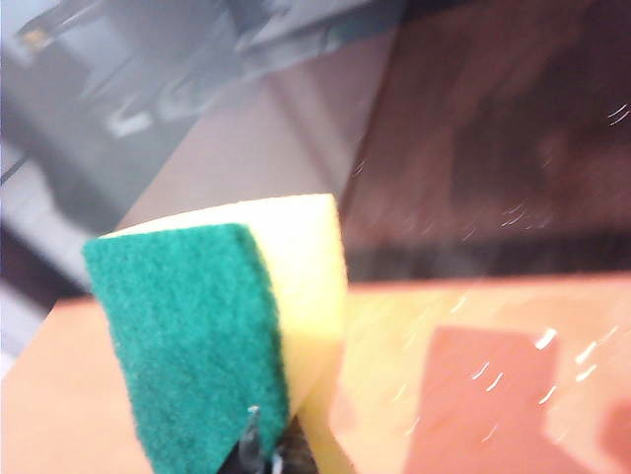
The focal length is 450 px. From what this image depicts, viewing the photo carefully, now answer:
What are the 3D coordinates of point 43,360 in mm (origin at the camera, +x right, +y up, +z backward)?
(-304, -137, -494)

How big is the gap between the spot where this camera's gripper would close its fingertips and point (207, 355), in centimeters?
1.9

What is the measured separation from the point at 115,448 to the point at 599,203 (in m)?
0.425

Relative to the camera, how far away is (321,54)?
793 millimetres

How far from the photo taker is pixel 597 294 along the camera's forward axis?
0.286 meters

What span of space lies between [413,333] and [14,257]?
1.743 ft

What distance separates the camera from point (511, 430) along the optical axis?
254 mm

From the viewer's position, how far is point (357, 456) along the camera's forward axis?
280 millimetres

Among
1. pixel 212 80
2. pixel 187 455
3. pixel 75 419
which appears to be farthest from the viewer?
pixel 212 80

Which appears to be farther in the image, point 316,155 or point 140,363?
point 316,155

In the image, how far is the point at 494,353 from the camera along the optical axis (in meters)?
0.289

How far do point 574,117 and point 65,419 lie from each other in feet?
1.789

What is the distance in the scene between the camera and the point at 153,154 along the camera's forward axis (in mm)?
739

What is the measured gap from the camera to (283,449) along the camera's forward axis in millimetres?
80

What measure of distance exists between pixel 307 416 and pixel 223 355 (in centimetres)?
2.1

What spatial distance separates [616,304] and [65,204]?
65.0cm

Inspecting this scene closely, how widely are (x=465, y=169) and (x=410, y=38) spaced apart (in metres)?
0.348

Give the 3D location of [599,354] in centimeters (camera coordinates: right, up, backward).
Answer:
(16.2, -6.9, -26.2)

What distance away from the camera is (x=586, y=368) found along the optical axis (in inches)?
10.23

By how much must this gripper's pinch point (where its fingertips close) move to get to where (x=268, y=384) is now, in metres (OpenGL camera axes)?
(-0.002, 0.007, 0.006)

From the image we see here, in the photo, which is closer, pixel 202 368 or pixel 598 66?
pixel 202 368

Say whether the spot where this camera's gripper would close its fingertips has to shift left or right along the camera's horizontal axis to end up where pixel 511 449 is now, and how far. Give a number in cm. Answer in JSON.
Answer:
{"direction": "right", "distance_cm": 11.3}

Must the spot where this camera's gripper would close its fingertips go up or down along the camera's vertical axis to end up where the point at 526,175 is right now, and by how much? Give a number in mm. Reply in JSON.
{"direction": "up", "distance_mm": 90}

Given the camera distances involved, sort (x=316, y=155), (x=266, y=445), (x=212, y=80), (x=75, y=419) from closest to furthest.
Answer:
1. (x=266, y=445)
2. (x=75, y=419)
3. (x=316, y=155)
4. (x=212, y=80)

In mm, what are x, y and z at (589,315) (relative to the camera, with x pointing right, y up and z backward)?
(166, -50, -280)

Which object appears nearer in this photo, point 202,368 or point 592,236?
point 202,368

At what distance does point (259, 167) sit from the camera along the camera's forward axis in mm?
604
